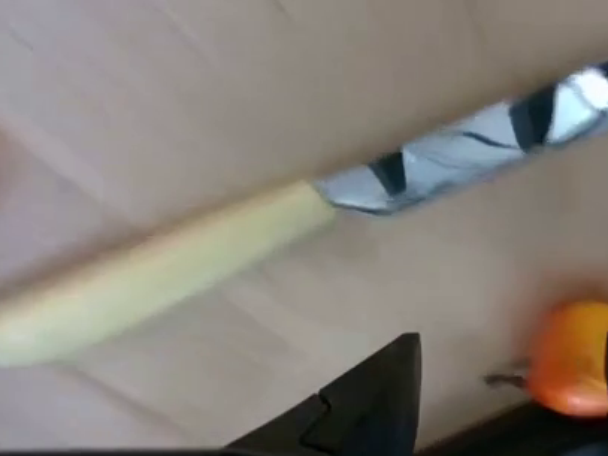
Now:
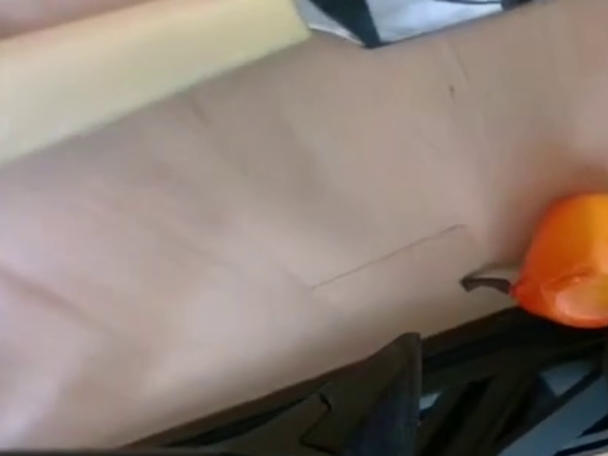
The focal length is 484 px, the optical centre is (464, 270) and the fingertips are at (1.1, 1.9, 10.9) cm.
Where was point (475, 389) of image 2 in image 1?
out of view
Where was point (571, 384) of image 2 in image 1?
out of view
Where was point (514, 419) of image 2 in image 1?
out of view
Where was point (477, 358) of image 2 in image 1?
[503, 447]
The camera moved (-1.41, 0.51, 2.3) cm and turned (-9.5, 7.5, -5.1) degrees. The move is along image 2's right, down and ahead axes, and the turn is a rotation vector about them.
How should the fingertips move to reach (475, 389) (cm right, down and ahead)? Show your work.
In image 1: out of view, so can't triangulate
Depth by eye ≈ 12.7 cm
Right of the camera = (x - centre x) × depth / focal length = (475 - 464) × 12.7 / 484 = 0.3 cm
Down from the camera = (y - centre y) × depth / focal length = (389 - 270) × 12.7 / 484 = 3.1 cm
Offset = (right, down, depth) - fingertips = (0.3, 3.1, 12.7) - (1.1, 1.9, 10.9) = (-0.8, 1.2, 1.8) cm
Between the fingers? no
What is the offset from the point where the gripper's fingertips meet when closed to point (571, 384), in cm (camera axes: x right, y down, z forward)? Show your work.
In image 1: out of view, so can't triangulate
Depth by eye ≈ 12.3 cm
Right of the camera = (x - centre x) × depth / focal length = (571 - 464) × 12.3 / 484 = 2.7 cm
Down from the camera = (y - centre y) × depth / focal length = (384 - 270) × 12.3 / 484 = 2.9 cm
Offset = (right, down, depth) - fingertips = (2.7, 2.9, 12.3) - (1.1, 1.9, 10.9) = (1.6, 1.0, 1.4) cm
Between the fingers? maybe
